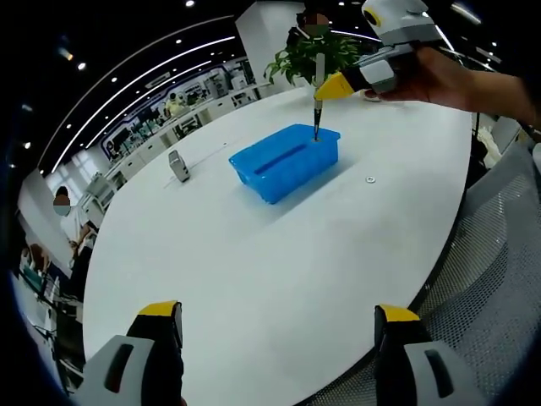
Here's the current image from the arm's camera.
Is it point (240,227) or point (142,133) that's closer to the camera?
point (240,227)
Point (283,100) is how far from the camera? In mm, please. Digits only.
772
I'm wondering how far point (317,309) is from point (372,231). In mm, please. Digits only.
111
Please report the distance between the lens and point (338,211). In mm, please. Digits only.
229
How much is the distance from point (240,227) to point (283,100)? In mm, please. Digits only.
807
